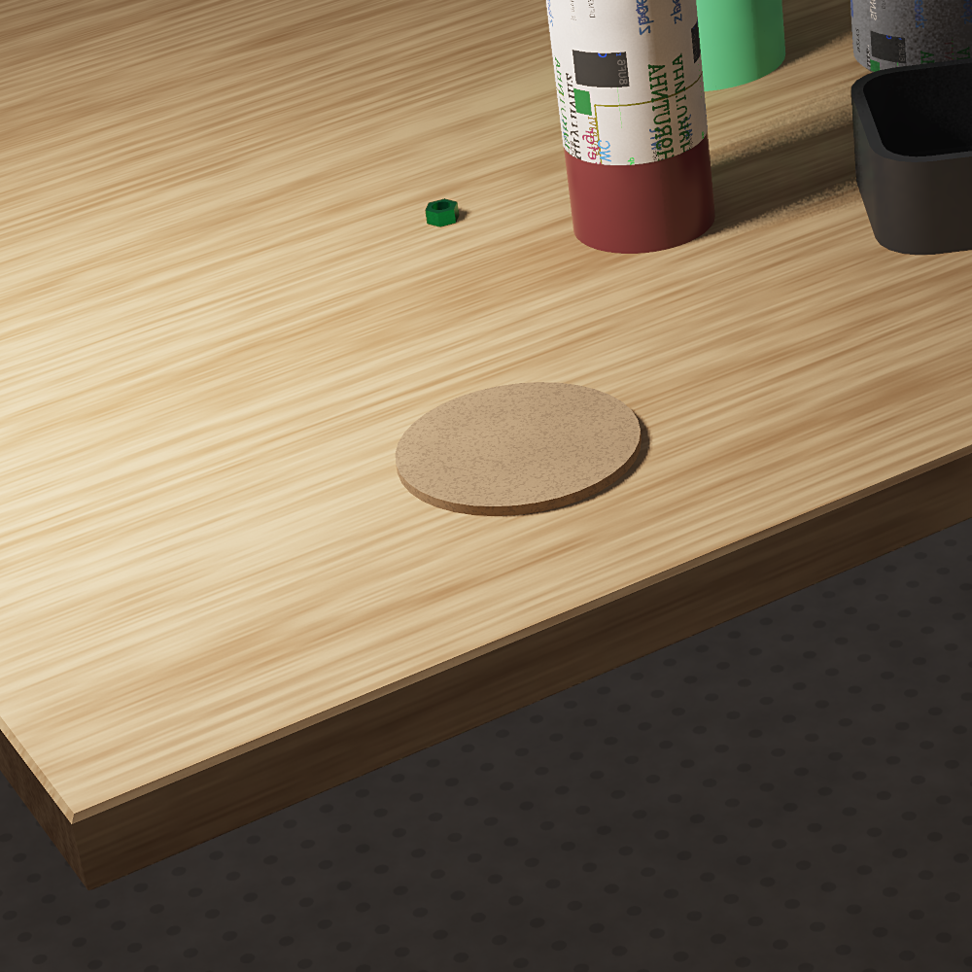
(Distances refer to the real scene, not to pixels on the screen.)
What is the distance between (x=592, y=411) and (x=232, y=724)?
0.212 metres

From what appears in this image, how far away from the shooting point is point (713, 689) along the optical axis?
2.535 meters

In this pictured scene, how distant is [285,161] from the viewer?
4.212 feet

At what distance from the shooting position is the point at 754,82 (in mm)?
1297

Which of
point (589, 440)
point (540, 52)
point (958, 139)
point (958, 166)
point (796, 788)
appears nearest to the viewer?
point (589, 440)

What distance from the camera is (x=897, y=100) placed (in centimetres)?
119.0

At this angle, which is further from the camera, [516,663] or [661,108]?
[661,108]

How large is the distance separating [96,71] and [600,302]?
1.314ft

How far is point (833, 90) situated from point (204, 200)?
290mm

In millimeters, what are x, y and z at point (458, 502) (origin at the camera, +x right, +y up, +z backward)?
(-10, -6, -993)

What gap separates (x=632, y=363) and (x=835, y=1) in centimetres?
36.9

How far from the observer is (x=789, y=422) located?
1.021 meters

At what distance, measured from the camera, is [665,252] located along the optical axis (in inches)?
45.47

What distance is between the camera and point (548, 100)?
4.291 ft

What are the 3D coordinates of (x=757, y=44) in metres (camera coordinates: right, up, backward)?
(0.125, 0.203, -1.291)

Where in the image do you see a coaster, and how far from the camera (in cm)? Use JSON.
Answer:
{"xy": [518, 449], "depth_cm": 102.0}

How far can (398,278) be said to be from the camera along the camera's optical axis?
1164mm

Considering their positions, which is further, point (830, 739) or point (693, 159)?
point (830, 739)
